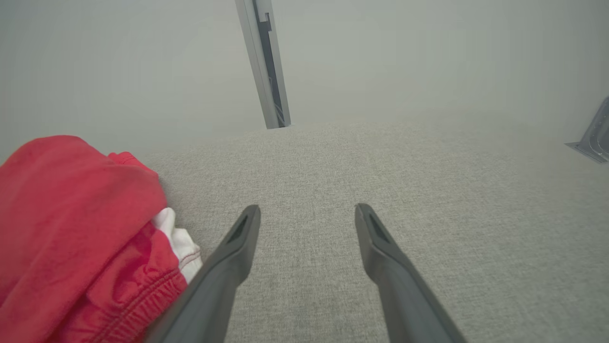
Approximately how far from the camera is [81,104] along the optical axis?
1.888ft

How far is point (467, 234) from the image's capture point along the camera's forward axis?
0.160 meters

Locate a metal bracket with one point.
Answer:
(593,138)

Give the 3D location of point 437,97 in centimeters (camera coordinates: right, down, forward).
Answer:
(36.0, -25.1, 62.3)

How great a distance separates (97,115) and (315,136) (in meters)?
0.635

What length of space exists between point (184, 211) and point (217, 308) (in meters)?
0.167

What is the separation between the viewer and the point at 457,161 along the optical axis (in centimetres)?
23.1

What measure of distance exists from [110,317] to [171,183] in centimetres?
16.9

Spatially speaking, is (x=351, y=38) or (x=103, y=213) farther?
(x=351, y=38)

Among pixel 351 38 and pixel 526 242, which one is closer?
pixel 526 242

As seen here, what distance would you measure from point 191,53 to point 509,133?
0.626 m

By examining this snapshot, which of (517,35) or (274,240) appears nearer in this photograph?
(274,240)

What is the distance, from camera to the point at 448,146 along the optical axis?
25.6 cm

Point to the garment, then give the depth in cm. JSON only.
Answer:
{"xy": [75, 228], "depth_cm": 11.8}

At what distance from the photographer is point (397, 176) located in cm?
21.8

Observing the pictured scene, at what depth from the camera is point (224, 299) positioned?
0.226 feet

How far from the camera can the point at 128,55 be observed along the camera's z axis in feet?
1.722

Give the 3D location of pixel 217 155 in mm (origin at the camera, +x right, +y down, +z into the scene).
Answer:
(-110, -45, 295)

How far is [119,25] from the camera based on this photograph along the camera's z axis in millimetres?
490

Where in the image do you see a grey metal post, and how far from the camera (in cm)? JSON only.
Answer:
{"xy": [266, 61], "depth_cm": 56.5}
